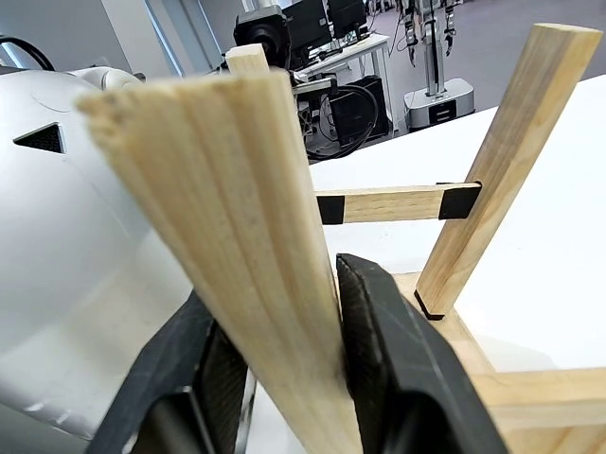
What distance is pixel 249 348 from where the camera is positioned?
0.07m

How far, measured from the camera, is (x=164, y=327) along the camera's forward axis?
0.227 ft

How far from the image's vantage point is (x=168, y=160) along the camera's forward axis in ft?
0.21

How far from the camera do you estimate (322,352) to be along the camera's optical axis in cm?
7.2

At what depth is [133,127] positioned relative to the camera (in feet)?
0.21

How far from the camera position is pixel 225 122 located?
2.60 inches

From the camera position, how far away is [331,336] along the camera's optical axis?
7.1 cm

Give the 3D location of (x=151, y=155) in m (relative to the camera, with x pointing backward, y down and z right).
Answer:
(-0.066, -0.021, -0.034)

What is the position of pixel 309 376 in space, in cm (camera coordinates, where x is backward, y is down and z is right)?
(-7.5, 3.4, 0.3)

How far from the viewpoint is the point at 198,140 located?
2.51 inches

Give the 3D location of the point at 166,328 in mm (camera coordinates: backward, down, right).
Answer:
(-68, 20, -31)

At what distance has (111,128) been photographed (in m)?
0.07
